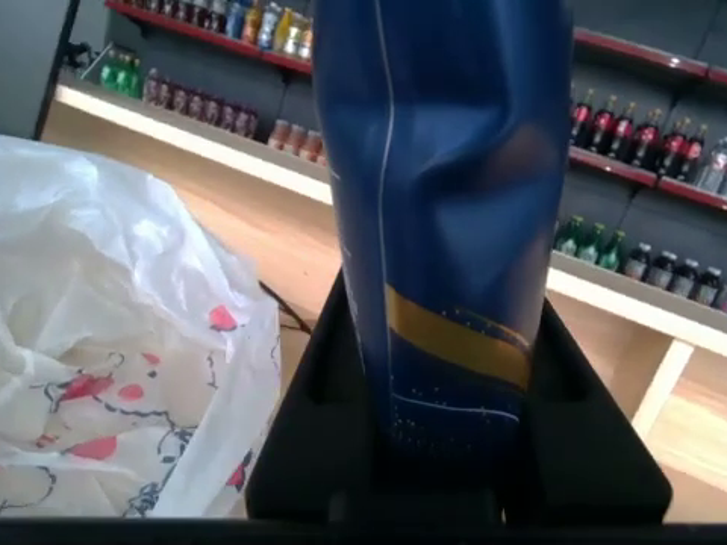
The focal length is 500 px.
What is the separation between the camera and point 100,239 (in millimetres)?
361

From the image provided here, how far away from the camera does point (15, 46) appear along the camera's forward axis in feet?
1.896

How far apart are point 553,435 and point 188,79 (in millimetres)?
2293

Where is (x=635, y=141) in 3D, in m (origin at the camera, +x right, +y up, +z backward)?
(0.924, 0.446, -1.619)

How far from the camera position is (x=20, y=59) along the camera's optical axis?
57.8cm

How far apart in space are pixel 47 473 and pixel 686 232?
6.398 ft

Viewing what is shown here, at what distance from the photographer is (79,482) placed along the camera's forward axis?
289mm

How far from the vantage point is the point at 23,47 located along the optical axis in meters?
0.577

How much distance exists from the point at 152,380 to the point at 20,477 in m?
0.102

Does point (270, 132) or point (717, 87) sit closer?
point (717, 87)

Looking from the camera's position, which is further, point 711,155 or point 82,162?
point 711,155

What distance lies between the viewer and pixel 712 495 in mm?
483

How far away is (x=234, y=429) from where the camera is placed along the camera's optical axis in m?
0.248

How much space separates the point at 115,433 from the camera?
0.326 meters

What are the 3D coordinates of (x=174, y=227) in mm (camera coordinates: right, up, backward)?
(-135, 32, -364)

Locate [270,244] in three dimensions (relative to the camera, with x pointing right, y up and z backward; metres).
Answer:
(-0.122, 0.037, -0.664)

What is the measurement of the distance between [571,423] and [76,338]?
40.4 cm

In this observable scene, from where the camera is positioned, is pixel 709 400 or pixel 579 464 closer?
pixel 579 464

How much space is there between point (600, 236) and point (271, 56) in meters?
1.381

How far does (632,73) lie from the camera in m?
1.630

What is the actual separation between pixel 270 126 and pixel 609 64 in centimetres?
131.1

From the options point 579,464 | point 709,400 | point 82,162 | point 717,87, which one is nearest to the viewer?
point 579,464

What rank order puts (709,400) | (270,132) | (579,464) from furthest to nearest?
(270,132)
(709,400)
(579,464)
